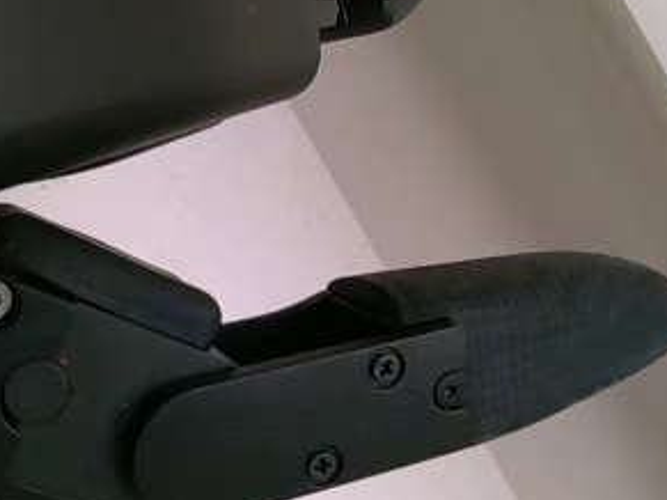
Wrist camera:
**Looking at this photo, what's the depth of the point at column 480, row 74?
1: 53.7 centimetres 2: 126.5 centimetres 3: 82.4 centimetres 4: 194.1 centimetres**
1

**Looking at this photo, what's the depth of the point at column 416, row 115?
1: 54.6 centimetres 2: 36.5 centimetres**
1

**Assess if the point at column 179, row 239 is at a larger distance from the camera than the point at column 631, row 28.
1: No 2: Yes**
1

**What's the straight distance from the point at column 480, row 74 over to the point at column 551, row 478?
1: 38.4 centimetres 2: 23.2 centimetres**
2

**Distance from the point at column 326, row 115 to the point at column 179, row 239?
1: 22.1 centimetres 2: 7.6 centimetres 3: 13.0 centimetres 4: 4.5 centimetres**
1

